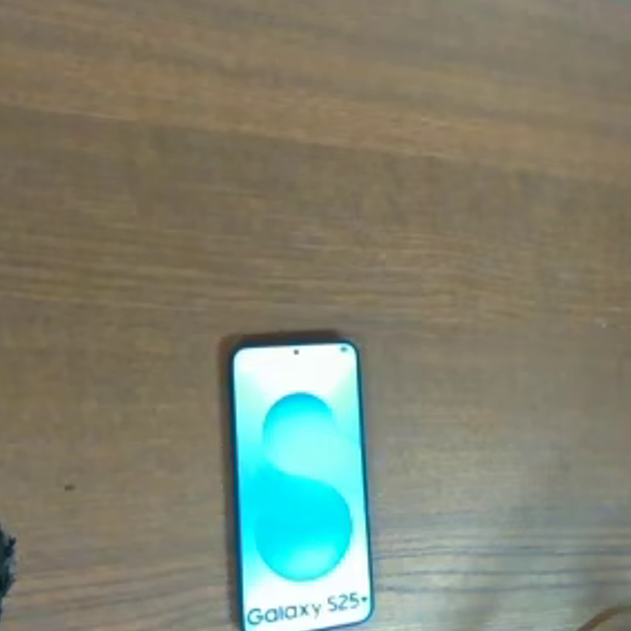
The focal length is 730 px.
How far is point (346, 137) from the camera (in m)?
0.454
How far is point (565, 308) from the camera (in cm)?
49.1
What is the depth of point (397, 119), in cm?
46.7
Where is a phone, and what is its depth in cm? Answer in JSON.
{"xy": [297, 406], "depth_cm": 40.9}
